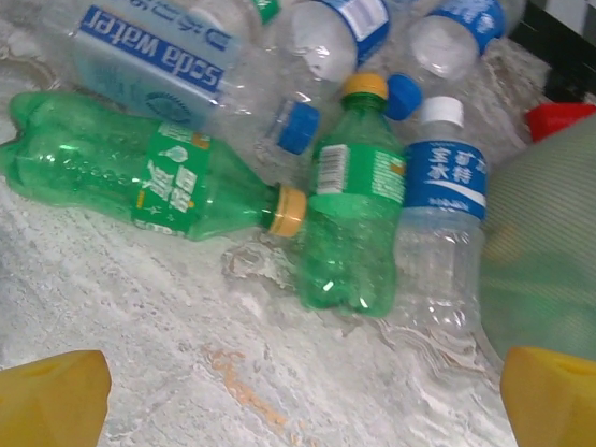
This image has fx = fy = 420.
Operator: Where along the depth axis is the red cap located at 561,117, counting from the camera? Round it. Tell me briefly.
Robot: Roughly 14 inches.
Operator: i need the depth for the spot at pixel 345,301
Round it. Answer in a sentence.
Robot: That's 9 inches.
